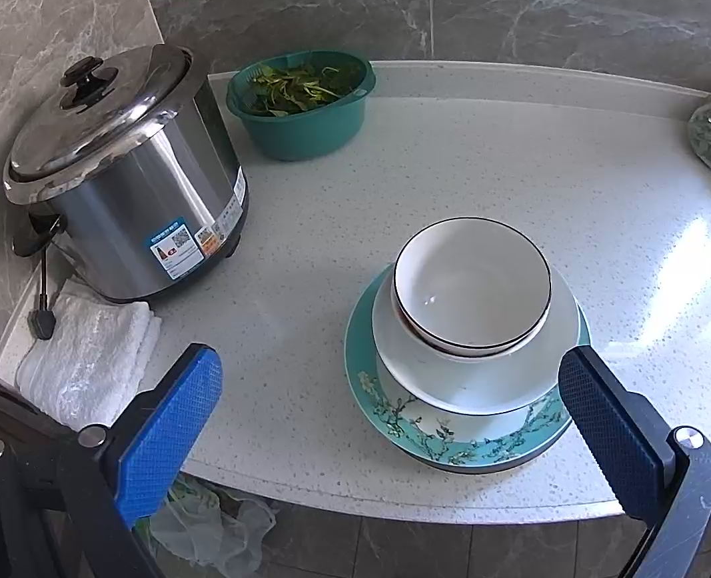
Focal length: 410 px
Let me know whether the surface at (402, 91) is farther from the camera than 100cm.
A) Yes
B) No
B
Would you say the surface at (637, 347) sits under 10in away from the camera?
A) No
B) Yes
A
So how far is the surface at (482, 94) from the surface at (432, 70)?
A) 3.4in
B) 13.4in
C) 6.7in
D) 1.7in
A
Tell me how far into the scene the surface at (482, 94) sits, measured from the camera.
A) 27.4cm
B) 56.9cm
B
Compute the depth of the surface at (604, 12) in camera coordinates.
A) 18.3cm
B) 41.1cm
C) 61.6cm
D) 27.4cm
B
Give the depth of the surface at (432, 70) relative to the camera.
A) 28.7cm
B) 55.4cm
B
